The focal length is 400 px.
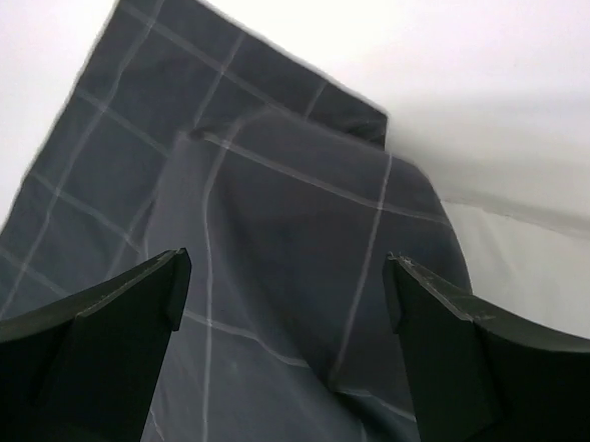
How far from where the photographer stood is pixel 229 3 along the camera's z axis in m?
0.355

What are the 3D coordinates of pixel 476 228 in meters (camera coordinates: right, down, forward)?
(0.161, 0.007, 0.346)

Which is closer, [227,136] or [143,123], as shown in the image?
[227,136]

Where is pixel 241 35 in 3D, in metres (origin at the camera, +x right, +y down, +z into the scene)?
(-0.048, -0.167, 0.352)

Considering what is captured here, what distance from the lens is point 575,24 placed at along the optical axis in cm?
31.8

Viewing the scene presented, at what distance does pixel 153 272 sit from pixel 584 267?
14.47 inches

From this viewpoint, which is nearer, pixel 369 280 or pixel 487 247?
pixel 369 280

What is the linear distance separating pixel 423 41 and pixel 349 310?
258 millimetres

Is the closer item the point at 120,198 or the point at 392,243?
the point at 392,243

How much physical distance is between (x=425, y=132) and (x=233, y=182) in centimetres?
20.7

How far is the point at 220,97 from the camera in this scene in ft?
1.196

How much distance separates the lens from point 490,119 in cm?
33.6

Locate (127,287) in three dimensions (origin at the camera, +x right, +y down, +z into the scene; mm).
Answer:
(-45, 18, 106)

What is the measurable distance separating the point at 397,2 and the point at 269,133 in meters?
0.203

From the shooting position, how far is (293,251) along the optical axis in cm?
20.6

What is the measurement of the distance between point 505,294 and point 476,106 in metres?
0.167

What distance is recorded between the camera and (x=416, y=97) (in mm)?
343

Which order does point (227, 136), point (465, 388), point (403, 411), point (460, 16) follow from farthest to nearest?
point (460, 16) → point (227, 136) → point (403, 411) → point (465, 388)

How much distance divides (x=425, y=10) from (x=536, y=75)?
0.359 ft

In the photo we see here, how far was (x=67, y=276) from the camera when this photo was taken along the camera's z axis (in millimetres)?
415

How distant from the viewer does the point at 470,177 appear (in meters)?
0.344

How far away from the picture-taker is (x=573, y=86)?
324 millimetres

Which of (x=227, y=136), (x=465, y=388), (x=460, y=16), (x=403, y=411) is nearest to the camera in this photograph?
(x=465, y=388)
